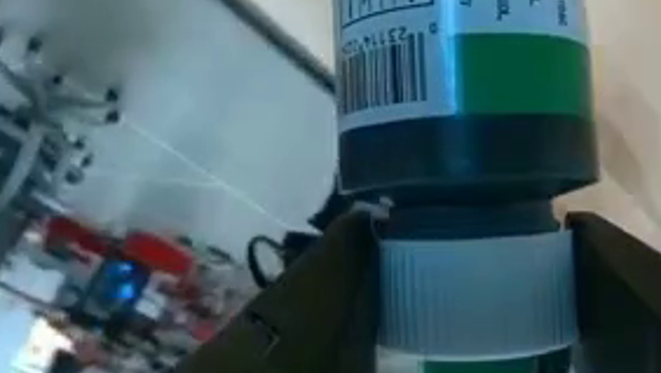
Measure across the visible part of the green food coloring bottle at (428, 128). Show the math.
Real size ≈ 3.2 cm
Edges: (339, 131), (595, 124)
Apparent size = sqrt((595 - 339)^2 + (131 - 124)^2) = 256 px
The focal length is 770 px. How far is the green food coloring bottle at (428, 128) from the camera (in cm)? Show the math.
Depth = focal length * real size / apparent size = 770 * 3.2 / 256 = 9.6 cm
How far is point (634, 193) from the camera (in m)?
0.33
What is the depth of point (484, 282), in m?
0.09
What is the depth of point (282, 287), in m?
0.08
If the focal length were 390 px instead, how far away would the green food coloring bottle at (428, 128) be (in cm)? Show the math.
Depth = focal length * real size / apparent size = 390 * 3.2 / 256 = 4.9 cm
